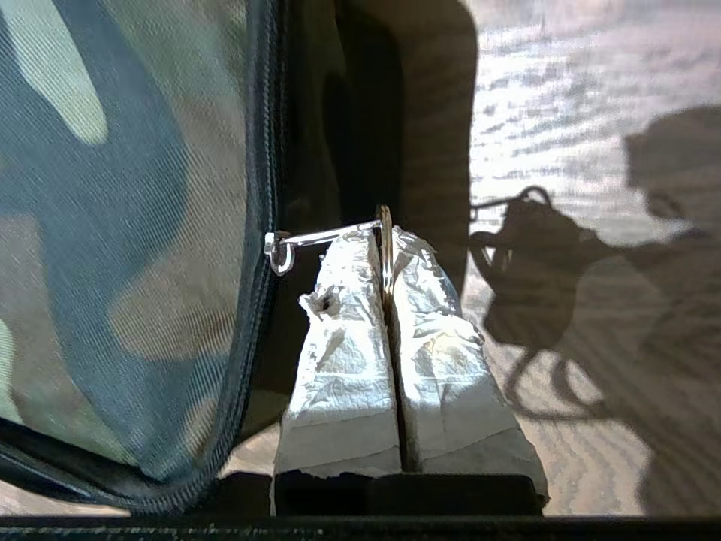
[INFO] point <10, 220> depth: 147 millimeters
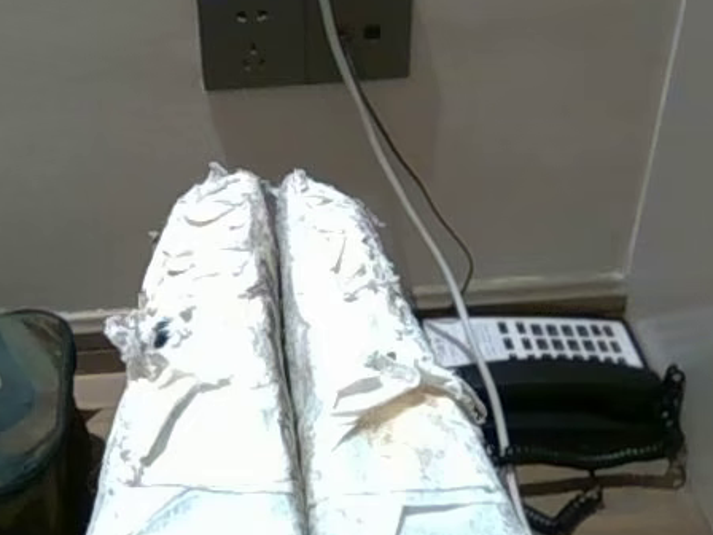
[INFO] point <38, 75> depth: 835 millimeters
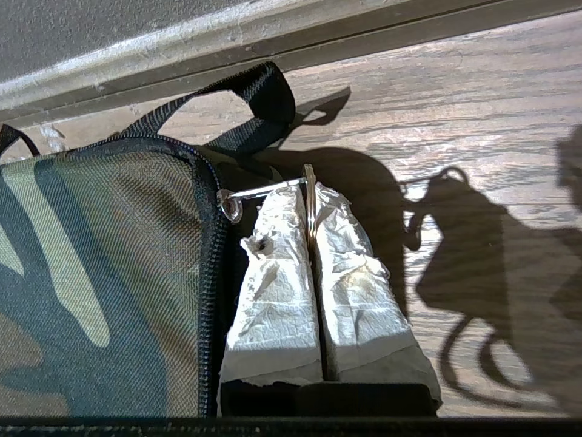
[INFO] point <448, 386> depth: 248 millimeters
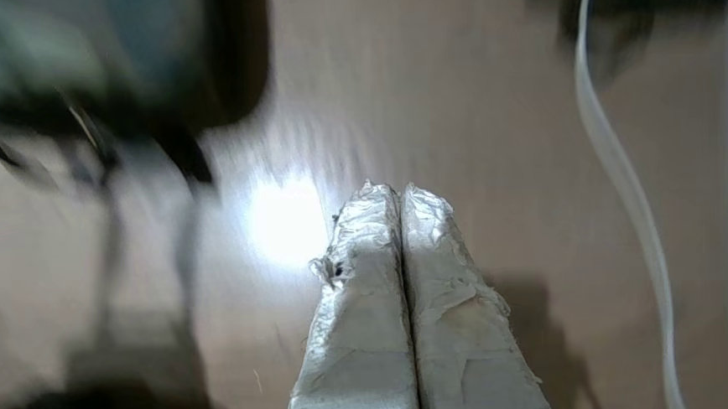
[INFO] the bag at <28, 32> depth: 458 millimeters
